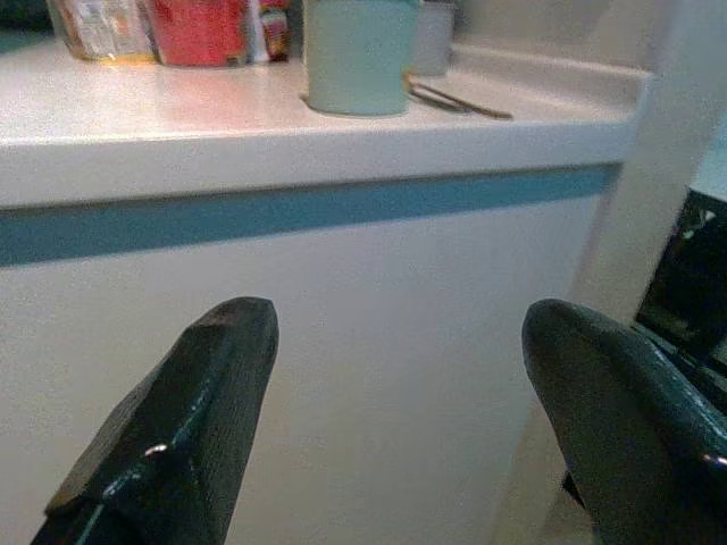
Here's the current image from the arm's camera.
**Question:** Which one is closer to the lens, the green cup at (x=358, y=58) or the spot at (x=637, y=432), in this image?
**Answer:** The spot at (x=637, y=432).

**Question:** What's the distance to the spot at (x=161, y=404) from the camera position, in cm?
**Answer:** 6.2 centimeters.

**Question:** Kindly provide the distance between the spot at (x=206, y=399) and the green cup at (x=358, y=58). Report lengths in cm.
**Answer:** 30.3 centimeters.

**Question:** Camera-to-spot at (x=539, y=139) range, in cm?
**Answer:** 35.9 centimeters.

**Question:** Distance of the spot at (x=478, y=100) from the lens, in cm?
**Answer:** 43.2 centimeters.

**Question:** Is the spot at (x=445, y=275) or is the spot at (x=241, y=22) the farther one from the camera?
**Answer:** The spot at (x=241, y=22).

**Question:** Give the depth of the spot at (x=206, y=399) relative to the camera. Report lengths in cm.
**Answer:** 6.3 centimeters.

